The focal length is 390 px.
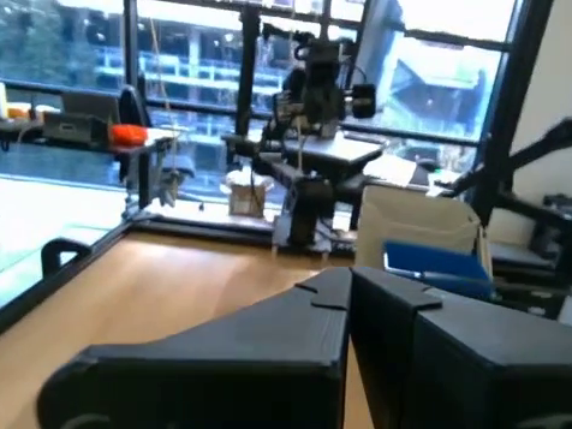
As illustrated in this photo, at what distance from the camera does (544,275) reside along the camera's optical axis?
0.897m

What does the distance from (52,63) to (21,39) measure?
27.4cm

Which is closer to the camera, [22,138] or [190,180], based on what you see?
[22,138]

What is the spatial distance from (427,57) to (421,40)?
0.140 meters

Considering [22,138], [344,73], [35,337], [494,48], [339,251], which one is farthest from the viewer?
[494,48]

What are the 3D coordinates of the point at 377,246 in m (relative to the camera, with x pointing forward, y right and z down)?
(0.678, 0.163, 0.057)

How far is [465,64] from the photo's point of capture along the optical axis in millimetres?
3098

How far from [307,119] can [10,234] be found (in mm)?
3051

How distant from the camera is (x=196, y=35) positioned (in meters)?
3.217

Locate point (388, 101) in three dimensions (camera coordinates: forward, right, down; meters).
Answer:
(3.187, 0.855, -0.937)

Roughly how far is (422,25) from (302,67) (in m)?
2.873

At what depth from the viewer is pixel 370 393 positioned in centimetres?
8.2

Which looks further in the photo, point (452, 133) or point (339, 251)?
point (452, 133)

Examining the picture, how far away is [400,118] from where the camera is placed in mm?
3211

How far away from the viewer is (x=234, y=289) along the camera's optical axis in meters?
0.706

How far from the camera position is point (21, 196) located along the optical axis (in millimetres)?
3624

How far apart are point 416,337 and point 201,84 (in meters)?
3.491

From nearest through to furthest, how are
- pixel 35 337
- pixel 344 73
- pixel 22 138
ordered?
pixel 35 337
pixel 344 73
pixel 22 138

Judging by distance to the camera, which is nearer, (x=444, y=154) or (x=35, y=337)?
(x=35, y=337)

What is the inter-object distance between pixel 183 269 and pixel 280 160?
0.401 m

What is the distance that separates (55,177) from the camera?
365.6cm

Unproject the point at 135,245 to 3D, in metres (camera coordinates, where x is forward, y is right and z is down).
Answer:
(0.846, -0.317, 0.066)

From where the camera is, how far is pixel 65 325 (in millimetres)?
555
